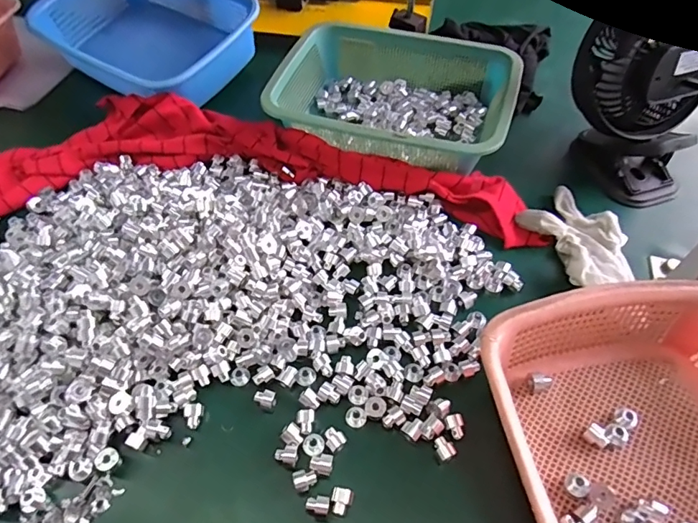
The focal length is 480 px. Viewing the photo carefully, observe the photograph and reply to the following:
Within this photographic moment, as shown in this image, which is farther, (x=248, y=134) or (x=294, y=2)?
(x=294, y=2)

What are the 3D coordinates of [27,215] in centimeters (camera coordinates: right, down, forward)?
(-34.5, -4.9, 51.5)

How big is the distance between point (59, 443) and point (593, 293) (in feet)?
1.435

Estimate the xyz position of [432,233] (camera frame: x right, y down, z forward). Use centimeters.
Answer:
(8.7, -2.9, 49.8)

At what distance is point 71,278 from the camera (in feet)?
1.419

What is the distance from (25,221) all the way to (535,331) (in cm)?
52.1

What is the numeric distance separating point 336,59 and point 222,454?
0.509 meters

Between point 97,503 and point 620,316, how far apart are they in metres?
0.436

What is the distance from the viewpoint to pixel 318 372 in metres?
0.412

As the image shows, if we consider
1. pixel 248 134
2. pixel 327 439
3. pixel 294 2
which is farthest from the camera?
pixel 294 2

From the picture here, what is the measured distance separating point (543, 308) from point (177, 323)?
1.011 feet

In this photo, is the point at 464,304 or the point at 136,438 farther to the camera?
the point at 464,304

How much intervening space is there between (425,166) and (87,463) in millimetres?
430

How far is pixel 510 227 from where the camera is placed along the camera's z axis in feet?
1.638

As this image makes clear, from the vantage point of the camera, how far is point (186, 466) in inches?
14.99

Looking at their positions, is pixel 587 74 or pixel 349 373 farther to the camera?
pixel 587 74

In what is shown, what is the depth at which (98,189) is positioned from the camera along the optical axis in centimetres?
53.2

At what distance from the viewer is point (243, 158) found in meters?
0.567

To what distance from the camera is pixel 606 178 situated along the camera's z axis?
1.791 feet

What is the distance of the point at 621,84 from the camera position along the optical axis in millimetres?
462

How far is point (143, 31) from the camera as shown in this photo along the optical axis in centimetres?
75.2

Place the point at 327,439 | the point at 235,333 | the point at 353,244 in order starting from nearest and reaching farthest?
the point at 327,439 < the point at 235,333 < the point at 353,244

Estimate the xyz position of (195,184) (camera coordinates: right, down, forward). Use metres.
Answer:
(-0.170, -0.085, 0.532)
